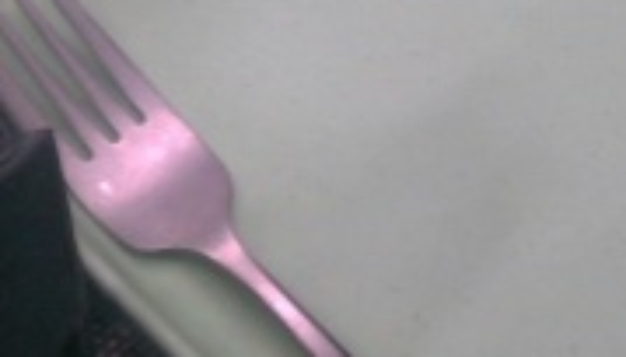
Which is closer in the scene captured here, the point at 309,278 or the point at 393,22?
the point at 309,278

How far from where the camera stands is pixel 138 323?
13.3cm

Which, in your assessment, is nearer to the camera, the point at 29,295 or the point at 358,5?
the point at 29,295

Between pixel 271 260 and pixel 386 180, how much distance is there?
0.029 m

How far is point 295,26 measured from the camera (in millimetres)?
163

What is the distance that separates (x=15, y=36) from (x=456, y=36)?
88 mm

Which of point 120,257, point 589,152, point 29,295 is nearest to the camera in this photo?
point 29,295

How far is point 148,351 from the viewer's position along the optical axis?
13.8 centimetres

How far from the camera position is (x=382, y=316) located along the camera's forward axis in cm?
14.1

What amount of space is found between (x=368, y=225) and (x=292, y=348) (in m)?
0.028

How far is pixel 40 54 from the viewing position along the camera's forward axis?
0.499ft

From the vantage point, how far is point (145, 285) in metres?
0.137

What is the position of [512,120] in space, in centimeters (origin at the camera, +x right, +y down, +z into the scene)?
(4.3, -1.2, 16.1)

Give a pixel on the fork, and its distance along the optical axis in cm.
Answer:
(190,201), 14.5 cm

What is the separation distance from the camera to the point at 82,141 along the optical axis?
0.480ft

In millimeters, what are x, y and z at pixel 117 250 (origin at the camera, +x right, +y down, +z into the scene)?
(-34, 13, 139)

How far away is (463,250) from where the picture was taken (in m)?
0.148

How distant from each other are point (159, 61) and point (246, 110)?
20 millimetres
